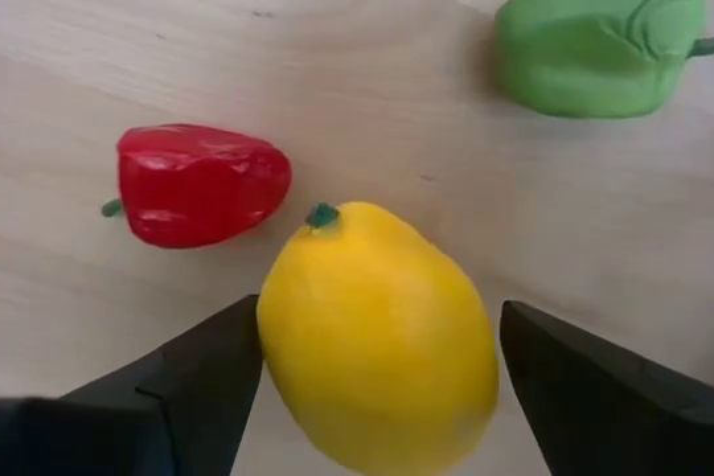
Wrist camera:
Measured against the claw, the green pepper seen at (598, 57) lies right.
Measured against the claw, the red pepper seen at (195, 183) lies left.
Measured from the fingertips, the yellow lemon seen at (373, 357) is 1.4 inches away.
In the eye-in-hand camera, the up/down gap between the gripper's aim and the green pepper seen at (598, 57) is 2.4 inches up.
